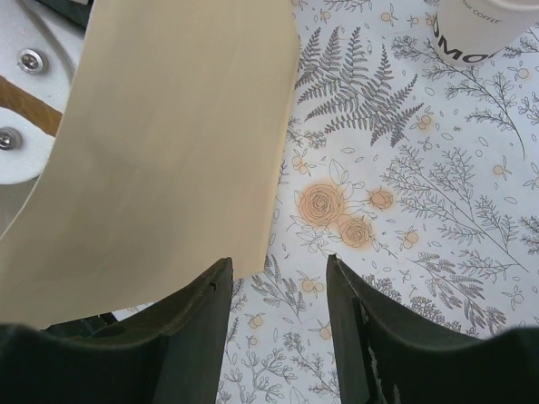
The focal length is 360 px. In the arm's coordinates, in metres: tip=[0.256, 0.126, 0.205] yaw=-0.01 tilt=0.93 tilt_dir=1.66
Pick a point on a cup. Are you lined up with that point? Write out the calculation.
Cup: at (473, 27)
Where the gripper would land, going straight down: (307, 251)
Error right in the picture ~ 0.125 m
Error up in the picture ~ 0.166 m
Picture right, in the arm's axes = (cos(yaw), sin(yaw)) = (cos(-0.01), sin(-0.01)) = (1.000, -0.010)
Picture up, in the arm's axes = (-sin(yaw), cos(yaw)) = (0.010, 1.000)
Move = error right * picture right + error up * picture up = 0.125 * (1.000, -0.010) + 0.166 * (0.010, 1.000) = (0.127, 0.165) m
Target = tip + move = (0.256, 0.126) + (0.127, 0.165) = (0.383, 0.291) m
Length of the move = sqrt(0.127**2 + 0.165**2) = 0.208 m
Lined up (within 0.02 m)? 0.208 >= 0.02, so no
